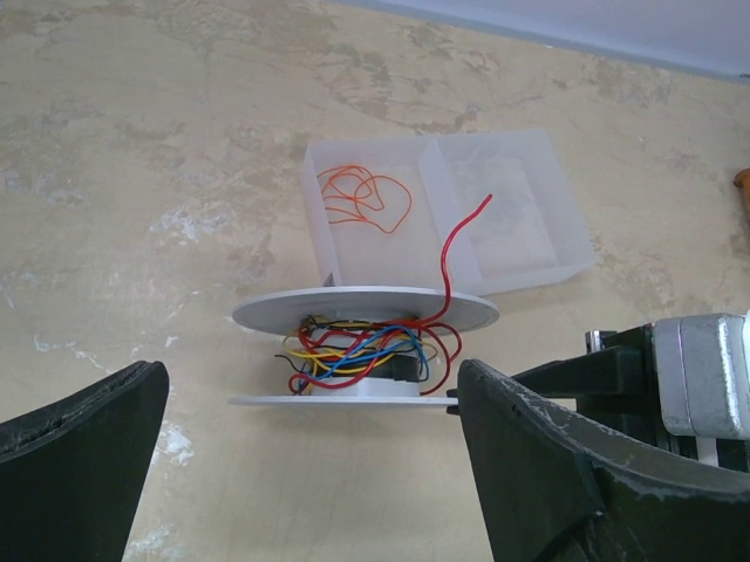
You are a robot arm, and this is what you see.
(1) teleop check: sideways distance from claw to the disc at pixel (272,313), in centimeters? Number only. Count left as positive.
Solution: +3.7
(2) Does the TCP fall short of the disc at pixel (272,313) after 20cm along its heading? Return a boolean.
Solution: False
